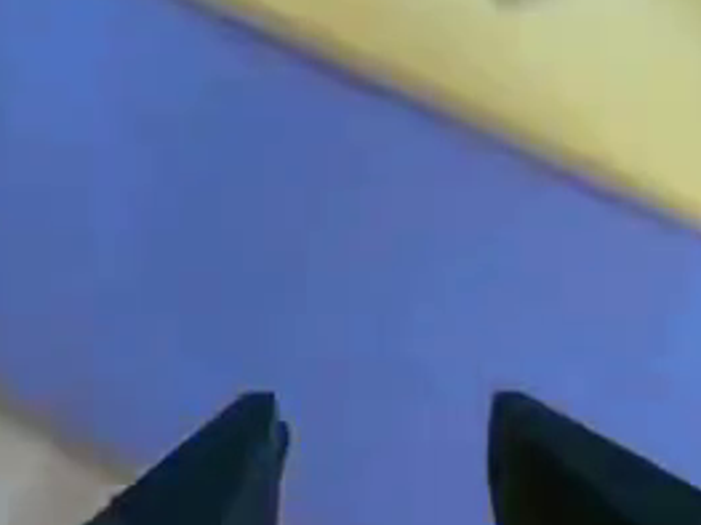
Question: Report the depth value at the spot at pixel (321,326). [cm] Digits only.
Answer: 23.4

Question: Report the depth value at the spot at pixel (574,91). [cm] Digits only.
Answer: 31.1

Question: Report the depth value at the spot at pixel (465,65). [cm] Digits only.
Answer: 29.3

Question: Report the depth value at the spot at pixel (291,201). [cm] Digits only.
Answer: 24.5

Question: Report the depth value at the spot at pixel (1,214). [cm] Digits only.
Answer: 21.0

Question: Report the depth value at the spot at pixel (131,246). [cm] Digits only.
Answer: 22.0

